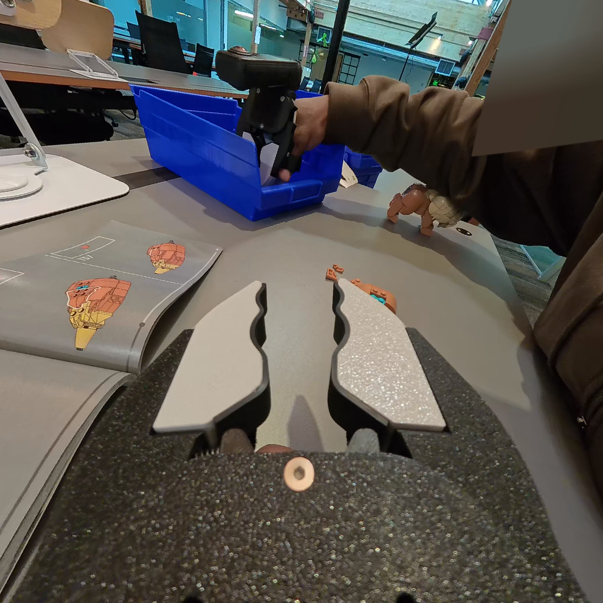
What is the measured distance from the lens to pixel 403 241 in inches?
17.28

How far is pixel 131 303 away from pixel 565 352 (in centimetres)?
37.9

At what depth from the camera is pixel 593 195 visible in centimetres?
29.3

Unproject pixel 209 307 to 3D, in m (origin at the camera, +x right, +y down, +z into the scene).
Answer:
(-0.084, 0.005, 0.230)

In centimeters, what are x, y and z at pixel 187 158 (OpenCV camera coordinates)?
(-17.4, -21.9, 38.8)

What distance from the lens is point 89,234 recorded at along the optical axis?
0.267m

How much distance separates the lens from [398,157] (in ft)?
1.345

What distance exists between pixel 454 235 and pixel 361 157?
29.3cm

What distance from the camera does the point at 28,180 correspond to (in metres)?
0.302

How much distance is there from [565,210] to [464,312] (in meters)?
0.186

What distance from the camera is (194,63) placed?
3.958 m

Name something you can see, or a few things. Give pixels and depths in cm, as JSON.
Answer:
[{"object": "bench", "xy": [293, 248], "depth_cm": 34.1}]

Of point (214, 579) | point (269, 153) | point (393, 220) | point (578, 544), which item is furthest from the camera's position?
point (393, 220)

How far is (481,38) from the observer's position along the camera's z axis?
4722 mm

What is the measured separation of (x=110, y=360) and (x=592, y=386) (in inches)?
14.22

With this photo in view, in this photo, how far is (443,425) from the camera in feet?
0.204

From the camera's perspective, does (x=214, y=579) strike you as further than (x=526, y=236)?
No

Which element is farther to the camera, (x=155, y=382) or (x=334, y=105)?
(x=334, y=105)
